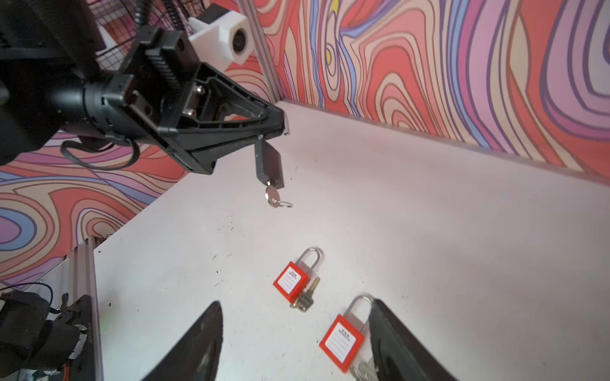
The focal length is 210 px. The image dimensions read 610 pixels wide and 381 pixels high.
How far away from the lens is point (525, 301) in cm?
25.3

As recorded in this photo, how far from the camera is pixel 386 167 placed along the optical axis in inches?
17.47

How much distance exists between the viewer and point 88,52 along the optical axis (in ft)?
0.54

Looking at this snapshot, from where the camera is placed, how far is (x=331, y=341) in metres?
0.27

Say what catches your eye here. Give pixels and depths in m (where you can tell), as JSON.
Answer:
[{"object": "small silver key", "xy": [274, 197]}, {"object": "black padlock", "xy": [269, 165], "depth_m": 0.165}]

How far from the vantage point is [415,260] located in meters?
0.32

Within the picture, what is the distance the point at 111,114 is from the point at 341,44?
52.2cm

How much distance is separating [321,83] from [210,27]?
504 millimetres

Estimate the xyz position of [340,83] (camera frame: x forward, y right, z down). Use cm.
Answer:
(59.1, 13.1, -27.7)

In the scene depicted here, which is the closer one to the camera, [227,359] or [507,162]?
[227,359]

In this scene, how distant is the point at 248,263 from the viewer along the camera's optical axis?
15.74 inches

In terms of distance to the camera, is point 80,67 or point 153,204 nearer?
point 80,67

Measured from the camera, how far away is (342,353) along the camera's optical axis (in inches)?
10.17

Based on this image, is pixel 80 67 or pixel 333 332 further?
pixel 333 332

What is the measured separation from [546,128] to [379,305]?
480 millimetres

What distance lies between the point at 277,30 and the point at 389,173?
53.2cm

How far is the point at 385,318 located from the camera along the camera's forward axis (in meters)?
0.08

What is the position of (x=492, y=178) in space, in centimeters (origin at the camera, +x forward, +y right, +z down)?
(36.2, 33.9, -1.9)
